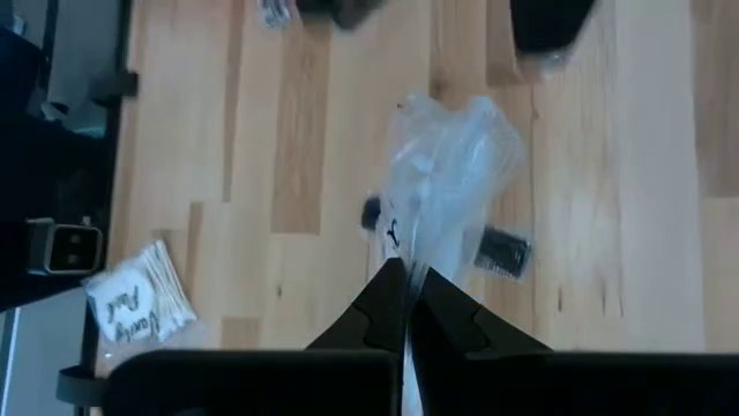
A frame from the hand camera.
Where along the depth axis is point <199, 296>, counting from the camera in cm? I'd say 33.7 centimetres.
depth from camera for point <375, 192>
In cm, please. Somewhere near 30.0 centimetres.
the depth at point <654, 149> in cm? Its depth is about 24.8 centimetres.
